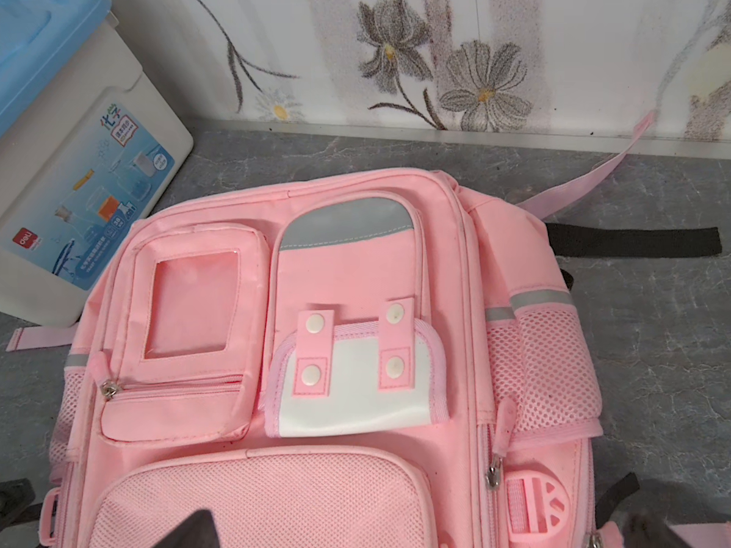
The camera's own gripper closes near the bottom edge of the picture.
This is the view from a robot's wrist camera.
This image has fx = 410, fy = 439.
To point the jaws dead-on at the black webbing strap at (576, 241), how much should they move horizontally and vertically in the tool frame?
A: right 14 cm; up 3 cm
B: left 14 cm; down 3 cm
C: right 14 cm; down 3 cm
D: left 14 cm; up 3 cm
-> C
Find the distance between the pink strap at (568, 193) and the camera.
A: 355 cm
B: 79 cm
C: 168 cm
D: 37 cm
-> D
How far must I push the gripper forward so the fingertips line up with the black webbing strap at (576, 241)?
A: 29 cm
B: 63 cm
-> A
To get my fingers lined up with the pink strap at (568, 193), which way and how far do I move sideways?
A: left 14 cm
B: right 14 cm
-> B
